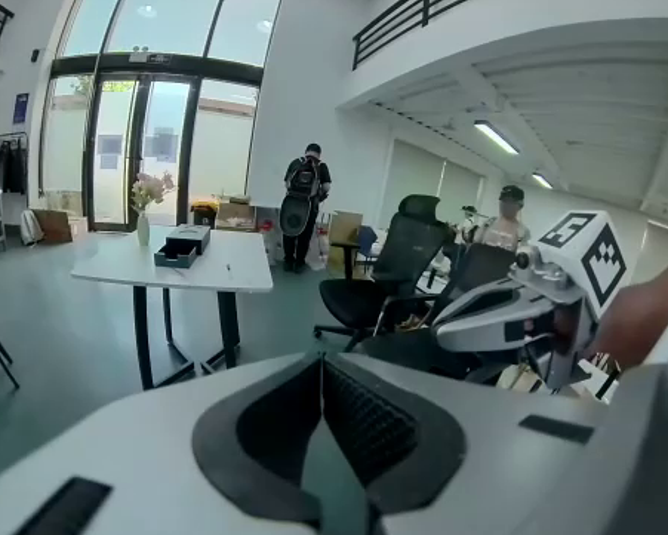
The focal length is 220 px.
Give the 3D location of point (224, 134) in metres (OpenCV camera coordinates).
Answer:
(-1.669, -2.013, 2.819)

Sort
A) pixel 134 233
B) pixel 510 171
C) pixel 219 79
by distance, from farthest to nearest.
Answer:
pixel 510 171 > pixel 219 79 > pixel 134 233

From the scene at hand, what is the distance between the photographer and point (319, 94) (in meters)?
2.862

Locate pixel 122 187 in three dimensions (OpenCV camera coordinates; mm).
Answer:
(-3188, -1132, 2424)

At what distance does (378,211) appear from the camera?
4040 mm

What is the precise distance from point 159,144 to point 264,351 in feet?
10.925

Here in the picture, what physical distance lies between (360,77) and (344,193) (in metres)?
1.814

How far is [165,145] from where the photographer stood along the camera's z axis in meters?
2.510

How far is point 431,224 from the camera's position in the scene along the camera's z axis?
1.270m

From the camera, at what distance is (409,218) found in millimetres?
1453

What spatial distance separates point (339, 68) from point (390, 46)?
4.086 feet

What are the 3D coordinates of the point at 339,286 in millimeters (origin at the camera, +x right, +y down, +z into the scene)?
(42, 136, 1565)

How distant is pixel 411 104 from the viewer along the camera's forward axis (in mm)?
2914

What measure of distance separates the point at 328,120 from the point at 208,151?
1.941 meters

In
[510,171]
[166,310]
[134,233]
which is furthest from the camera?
[510,171]

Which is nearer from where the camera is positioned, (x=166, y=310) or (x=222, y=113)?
(x=166, y=310)

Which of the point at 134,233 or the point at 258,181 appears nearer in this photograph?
the point at 134,233

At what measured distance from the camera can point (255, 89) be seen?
8.883 ft

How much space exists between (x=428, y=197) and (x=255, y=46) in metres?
3.595

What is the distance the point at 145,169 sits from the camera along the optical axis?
2520 mm

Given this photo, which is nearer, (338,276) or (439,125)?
(338,276)

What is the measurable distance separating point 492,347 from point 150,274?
2.784ft

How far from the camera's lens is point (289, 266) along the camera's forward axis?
2834mm
